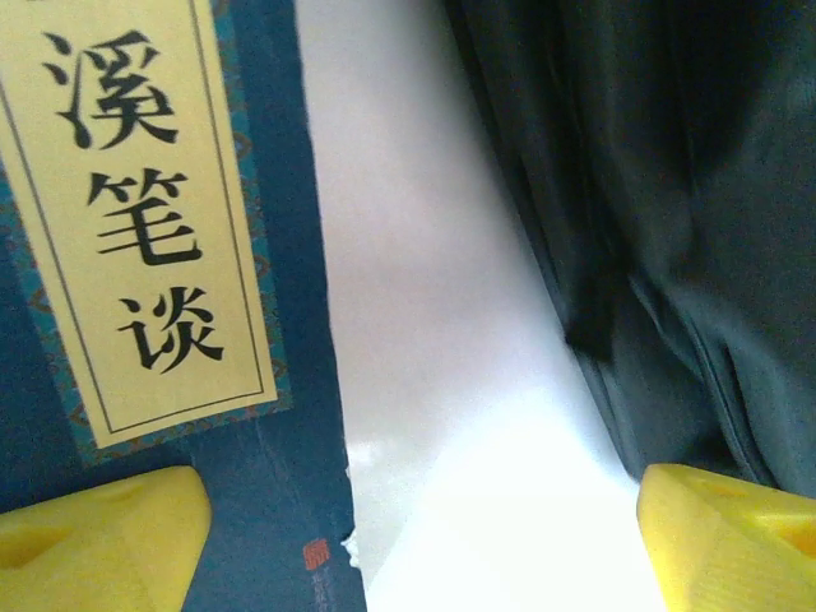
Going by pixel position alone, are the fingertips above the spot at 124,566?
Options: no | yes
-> yes
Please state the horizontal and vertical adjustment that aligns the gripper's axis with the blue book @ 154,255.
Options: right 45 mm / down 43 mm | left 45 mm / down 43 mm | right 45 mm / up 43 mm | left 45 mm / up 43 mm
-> left 45 mm / up 43 mm
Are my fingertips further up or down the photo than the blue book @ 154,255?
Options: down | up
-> down
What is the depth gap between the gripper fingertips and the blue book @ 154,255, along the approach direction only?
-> 10 mm
